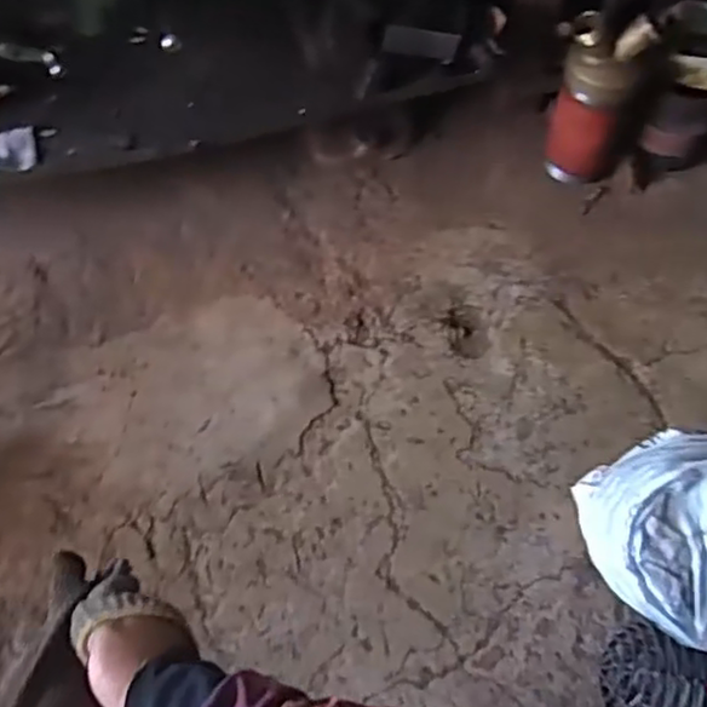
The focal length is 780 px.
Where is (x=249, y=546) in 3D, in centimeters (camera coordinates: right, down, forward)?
(-18.6, 34.6, 145.8)

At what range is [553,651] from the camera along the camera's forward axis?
1.362 m

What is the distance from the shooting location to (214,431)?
157.7 cm

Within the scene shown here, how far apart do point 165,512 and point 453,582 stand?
544mm

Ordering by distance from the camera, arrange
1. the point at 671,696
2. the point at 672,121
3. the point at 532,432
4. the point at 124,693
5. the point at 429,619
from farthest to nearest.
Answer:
the point at 672,121
the point at 532,432
the point at 429,619
the point at 671,696
the point at 124,693

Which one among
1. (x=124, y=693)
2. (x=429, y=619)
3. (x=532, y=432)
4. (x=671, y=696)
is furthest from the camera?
(x=532, y=432)

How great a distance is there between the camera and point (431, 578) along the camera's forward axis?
1.421 m

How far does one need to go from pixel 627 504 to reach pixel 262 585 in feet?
2.126

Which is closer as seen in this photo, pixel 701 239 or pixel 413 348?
pixel 413 348

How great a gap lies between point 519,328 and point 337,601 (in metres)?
0.682

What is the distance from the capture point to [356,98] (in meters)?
1.645

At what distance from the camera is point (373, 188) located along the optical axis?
6.087 feet

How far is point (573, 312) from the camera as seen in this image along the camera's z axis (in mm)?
1684

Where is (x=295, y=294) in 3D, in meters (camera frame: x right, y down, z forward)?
(-0.125, -0.135, 1.722)

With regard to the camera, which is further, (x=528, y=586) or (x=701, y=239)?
(x=701, y=239)

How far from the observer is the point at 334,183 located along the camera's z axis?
6.079ft

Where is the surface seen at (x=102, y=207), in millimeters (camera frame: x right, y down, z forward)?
(-561, -331, 1738)

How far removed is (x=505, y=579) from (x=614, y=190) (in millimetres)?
966

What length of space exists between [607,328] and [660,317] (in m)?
0.132

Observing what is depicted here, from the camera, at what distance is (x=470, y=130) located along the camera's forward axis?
204.0cm

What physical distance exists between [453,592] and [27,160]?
1.227 m

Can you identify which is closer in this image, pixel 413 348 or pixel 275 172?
pixel 413 348

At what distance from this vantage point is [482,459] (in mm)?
1532
